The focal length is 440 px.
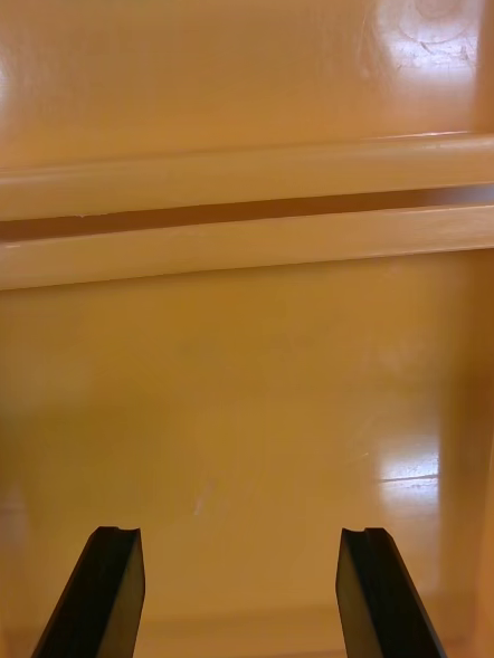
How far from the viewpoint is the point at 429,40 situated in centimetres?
18.3

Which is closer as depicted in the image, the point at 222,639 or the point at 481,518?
the point at 481,518

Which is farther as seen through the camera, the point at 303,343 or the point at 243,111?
the point at 303,343

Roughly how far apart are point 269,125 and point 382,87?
0.051 meters

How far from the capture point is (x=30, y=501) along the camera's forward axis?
0.246 meters

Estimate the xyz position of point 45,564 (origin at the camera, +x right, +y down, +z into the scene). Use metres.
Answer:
(-0.121, 0.142, 0.262)

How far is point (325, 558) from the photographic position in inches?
10.65

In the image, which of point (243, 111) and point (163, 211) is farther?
point (243, 111)

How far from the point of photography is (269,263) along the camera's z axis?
149 millimetres

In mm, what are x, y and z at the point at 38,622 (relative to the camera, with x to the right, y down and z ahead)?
(-133, 188, 278)

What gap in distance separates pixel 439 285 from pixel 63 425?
0.677 feet

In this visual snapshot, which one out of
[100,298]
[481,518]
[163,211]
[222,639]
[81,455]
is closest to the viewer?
[163,211]

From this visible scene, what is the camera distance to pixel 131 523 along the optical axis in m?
0.254

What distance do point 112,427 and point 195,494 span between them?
0.061 meters

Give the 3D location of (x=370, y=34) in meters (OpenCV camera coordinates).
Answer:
(0.051, -0.123, 0.182)

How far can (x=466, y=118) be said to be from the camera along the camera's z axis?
194mm

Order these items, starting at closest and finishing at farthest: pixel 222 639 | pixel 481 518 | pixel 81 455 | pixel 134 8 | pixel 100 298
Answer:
pixel 134 8
pixel 100 298
pixel 81 455
pixel 481 518
pixel 222 639

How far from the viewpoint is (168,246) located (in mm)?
145

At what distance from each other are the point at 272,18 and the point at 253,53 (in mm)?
15

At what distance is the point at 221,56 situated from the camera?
181 millimetres

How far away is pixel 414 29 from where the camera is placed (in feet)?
0.596

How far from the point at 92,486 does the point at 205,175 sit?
189mm

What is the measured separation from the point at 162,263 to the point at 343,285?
0.101 m
